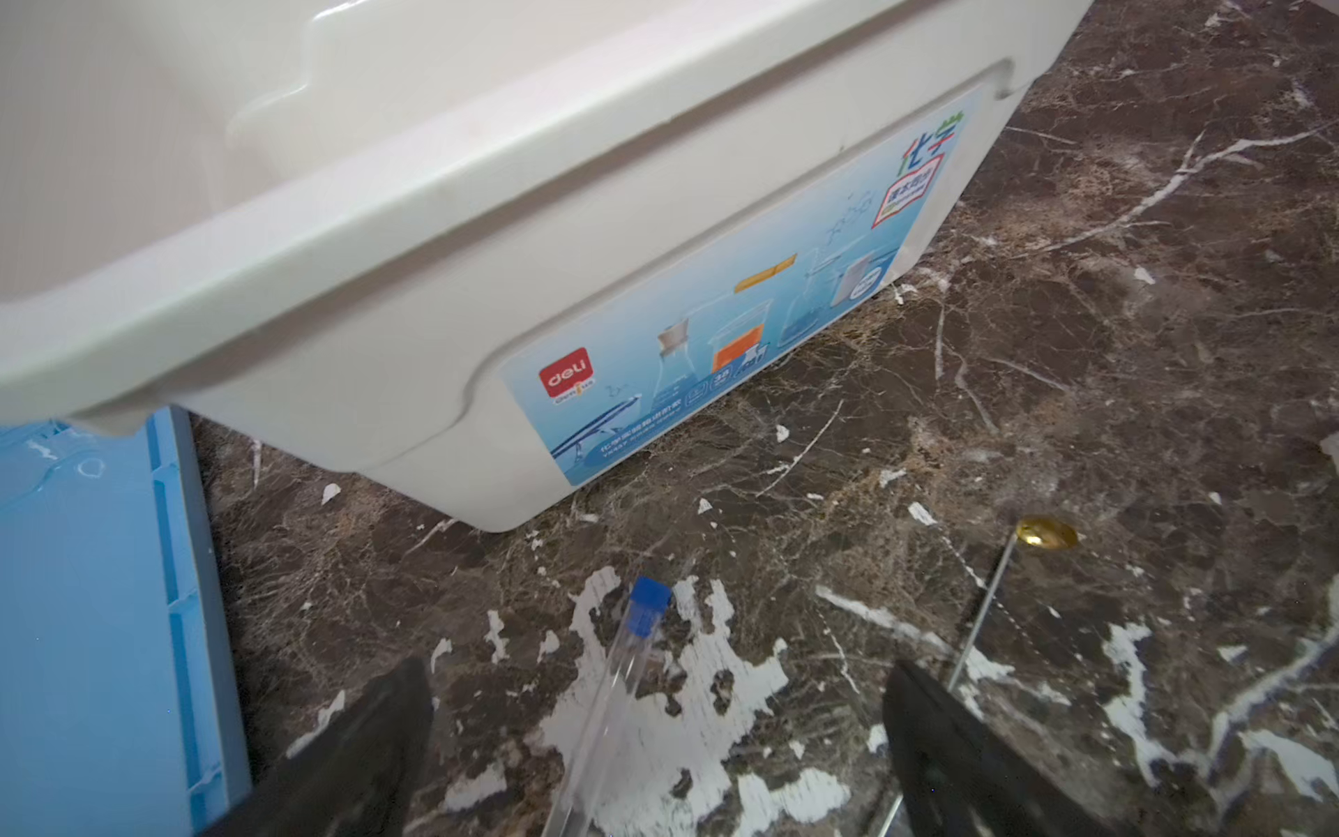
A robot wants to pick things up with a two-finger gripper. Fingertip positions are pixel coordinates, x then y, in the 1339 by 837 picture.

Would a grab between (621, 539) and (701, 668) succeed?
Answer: Yes

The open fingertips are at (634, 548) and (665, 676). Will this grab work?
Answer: Yes

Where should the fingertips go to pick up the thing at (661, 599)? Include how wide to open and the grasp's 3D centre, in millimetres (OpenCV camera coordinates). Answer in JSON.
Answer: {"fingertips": [[605, 598], [684, 642]], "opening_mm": 37, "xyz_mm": [-4, 79, 196]}

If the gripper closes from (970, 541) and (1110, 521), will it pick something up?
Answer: Yes

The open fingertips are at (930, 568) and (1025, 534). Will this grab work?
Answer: No

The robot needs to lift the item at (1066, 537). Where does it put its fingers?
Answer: [[1011, 492], [1076, 581]]

